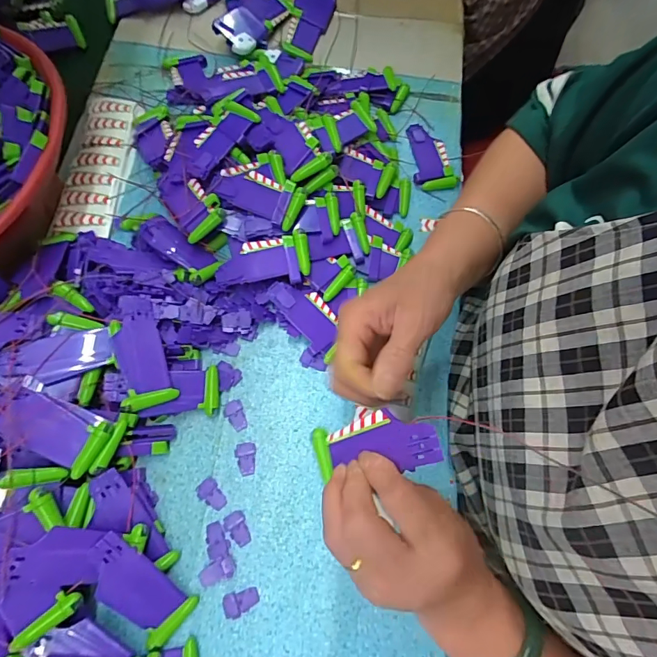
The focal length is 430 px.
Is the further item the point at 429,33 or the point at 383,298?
the point at 429,33

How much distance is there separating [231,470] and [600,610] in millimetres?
273

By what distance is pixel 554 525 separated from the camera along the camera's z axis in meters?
0.22

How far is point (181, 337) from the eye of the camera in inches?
15.24

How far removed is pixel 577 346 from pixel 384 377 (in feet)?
0.36

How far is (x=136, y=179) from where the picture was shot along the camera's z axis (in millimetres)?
459

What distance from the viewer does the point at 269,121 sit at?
17.05 inches

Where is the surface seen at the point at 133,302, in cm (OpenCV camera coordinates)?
(-17.1, -2.3, 38.3)

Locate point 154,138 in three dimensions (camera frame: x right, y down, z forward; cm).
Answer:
(-18.3, -20.1, 45.6)

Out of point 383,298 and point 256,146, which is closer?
point 383,298

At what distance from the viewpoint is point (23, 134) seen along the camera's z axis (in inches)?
14.70

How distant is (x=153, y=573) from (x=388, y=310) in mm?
264

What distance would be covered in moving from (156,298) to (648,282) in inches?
14.13

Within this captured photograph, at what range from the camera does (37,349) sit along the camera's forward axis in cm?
35.1

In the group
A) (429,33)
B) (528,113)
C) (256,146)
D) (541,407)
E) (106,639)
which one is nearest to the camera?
(541,407)

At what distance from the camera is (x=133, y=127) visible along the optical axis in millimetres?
480

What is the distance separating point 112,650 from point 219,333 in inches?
9.72

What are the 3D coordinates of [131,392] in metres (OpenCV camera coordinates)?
(-0.160, 0.052, 0.358)

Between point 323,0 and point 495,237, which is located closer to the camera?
point 495,237

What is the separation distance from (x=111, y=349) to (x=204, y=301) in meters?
0.09

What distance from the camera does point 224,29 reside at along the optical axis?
0.51m

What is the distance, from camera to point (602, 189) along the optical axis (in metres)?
0.26

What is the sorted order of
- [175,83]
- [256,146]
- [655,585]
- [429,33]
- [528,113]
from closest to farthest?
1. [655,585]
2. [528,113]
3. [256,146]
4. [175,83]
5. [429,33]
